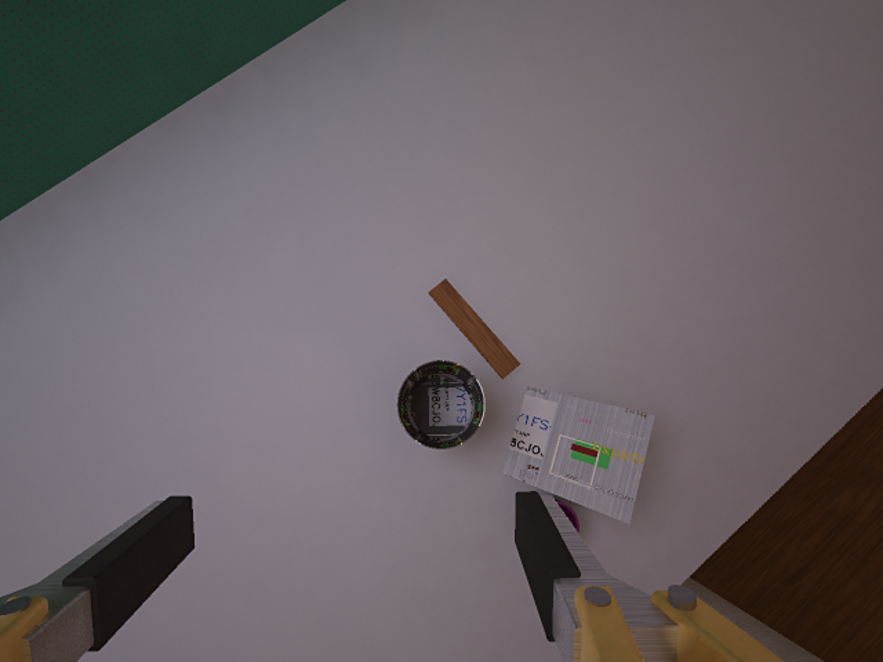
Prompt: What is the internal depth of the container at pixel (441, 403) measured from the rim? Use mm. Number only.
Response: 97

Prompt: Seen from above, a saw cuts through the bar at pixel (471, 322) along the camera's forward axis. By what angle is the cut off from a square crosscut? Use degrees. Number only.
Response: 50

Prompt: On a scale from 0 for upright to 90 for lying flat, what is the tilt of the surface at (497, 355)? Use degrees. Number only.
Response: 90

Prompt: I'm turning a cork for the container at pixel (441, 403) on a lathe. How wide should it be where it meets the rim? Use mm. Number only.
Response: 80

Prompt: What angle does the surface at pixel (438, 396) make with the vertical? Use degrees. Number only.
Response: 90

